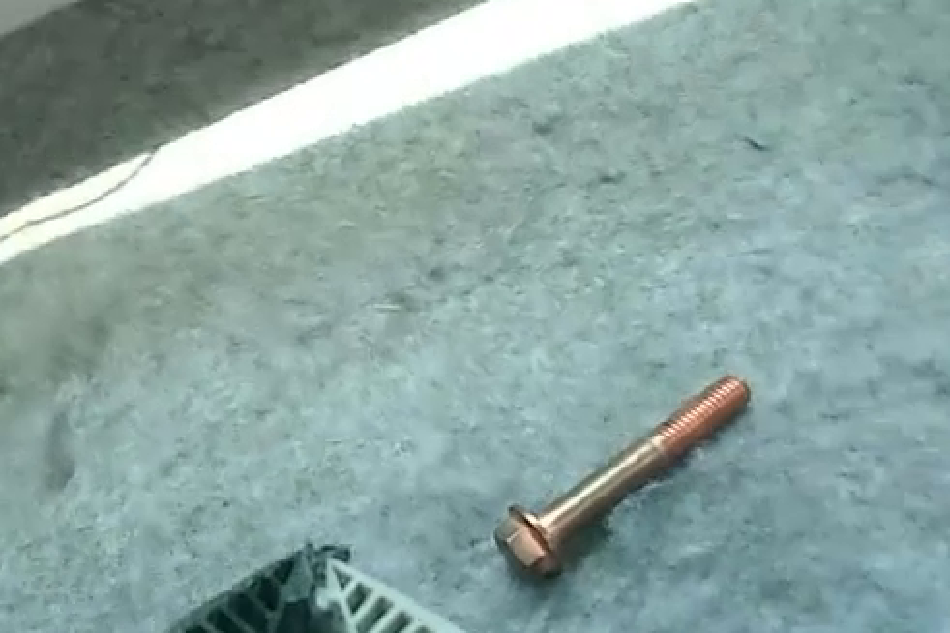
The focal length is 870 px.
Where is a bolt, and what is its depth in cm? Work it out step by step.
Pixel: (616, 479)
Edge pixels: (513, 557), (725, 376)
Apparent size = √((725 - 513)² + (557 - 376)²) = 279 px
Real size ≈ 7.5 cm
Distance = focal length × real size / apparent size = 870 × 7.5 / 279 = 23.4 cm
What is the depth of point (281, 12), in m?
0.348
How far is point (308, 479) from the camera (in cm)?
25.5
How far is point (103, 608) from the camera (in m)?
0.255
